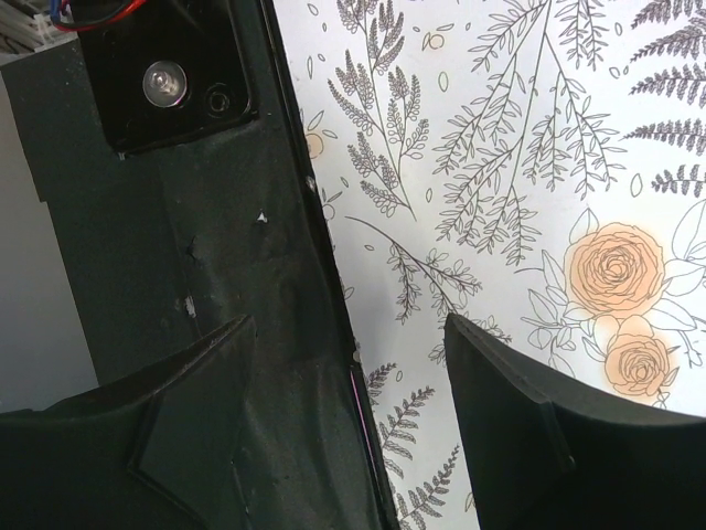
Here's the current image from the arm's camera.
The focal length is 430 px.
What's the camera depth reading for the surface at column 536, row 17?
[A] 29.9 centimetres [B] 17.4 centimetres
B
need distance the surface at column 536, row 17 to the surface at column 97, row 18
[A] 9.1 centimetres [B] 18.5 centimetres
B
Is the camera closer to the surface at column 114, row 342 than to the surface at column 685, row 261?
[A] Yes [B] No
B
Checking: how far is the surface at column 487, row 199 from my camera right now?
[A] 18.2 centimetres [B] 10.3 centimetres [C] 32.0 centimetres [D] 56.2 centimetres
A
i need the depth for the surface at column 399, row 496
[A] 42.5 centimetres [B] 19.6 centimetres [C] 9.0 centimetres [D] 4.2 centimetres
B
Find the distance between the surface at column 487, row 199 and the surface at column 105, row 337.
[A] 18.6 centimetres [B] 37.9 centimetres
A
How far is the surface at column 105, row 337 from where the picture was taken?
[A] 20.4 centimetres [B] 39.1 centimetres
A
depth from camera for the surface at column 97, row 18
[A] 18.4 centimetres [B] 37.1 centimetres [C] 74.9 centimetres [D] 9.1 centimetres
A
